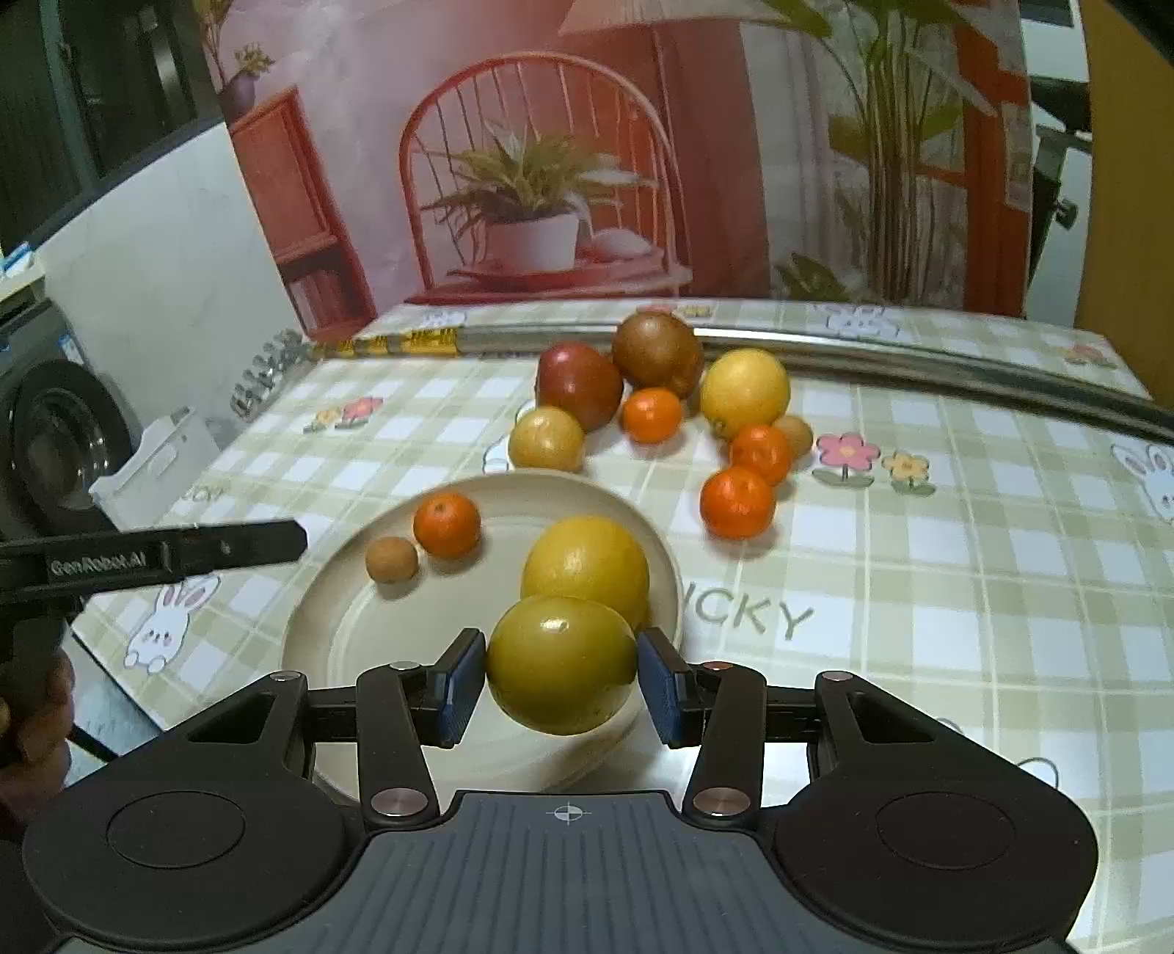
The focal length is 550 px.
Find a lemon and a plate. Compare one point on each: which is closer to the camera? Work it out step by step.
Lemon: pixel (588, 558), depth ≈ 21.3 cm
Plate: pixel (348, 624), depth ≈ 27.9 cm
Depths: 21.3 < 27.9
Closer to the camera: lemon
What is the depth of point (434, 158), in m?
0.664
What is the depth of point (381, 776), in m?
0.061
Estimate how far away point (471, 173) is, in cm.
67.3
